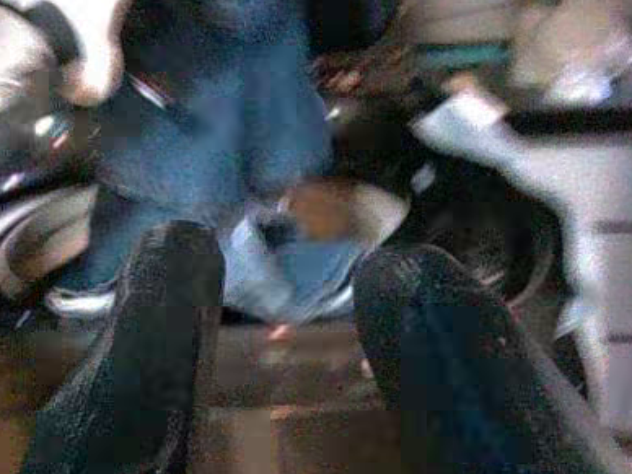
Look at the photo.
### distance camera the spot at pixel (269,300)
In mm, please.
I'd say 402 mm.

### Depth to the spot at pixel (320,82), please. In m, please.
The spot at pixel (320,82) sits about 0.668 m away.

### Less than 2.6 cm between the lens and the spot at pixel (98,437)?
no

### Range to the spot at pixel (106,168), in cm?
Approximately 38.9 cm.

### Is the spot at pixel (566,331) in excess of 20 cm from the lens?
yes

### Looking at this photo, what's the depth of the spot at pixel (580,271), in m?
Its depth is about 0.395 m.

